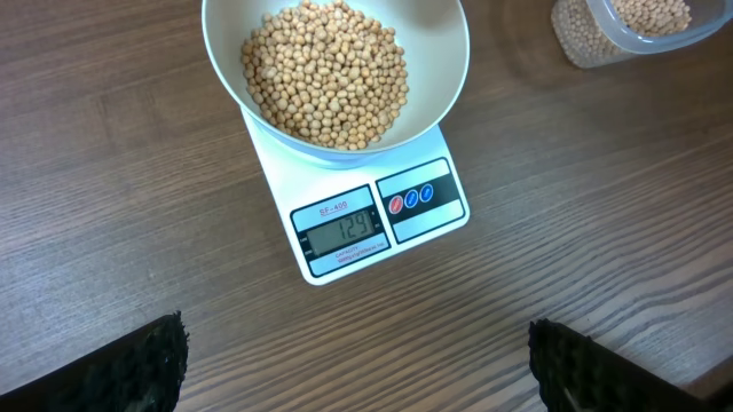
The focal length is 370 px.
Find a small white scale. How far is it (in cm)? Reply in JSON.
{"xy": [362, 211], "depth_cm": 29.9}
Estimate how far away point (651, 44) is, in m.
0.32
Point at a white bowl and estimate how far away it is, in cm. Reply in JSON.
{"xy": [428, 23], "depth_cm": 27.4}
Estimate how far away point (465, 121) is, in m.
0.35
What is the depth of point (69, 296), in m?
0.26
